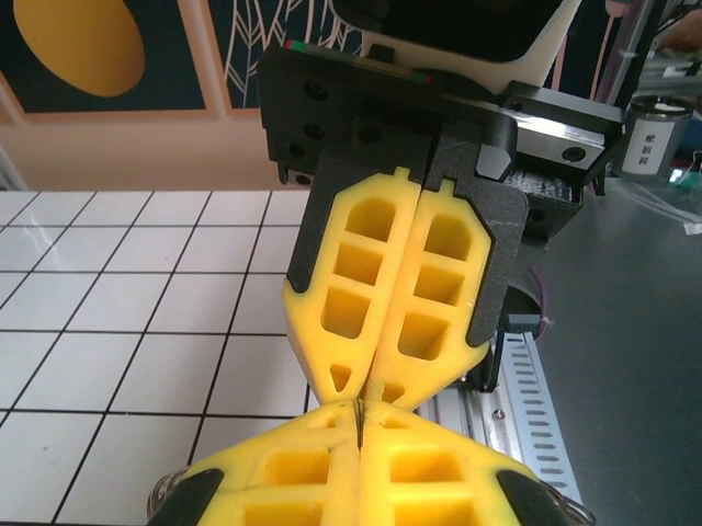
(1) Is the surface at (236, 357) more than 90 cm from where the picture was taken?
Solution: nope
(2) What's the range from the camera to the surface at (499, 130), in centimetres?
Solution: 11.1 cm
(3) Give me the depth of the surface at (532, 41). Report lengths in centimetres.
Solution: 9.3 cm
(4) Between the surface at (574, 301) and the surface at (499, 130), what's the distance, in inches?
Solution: 18.3 in
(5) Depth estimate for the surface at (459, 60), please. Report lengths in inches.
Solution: 4.6 in
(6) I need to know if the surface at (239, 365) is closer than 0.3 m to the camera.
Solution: nope
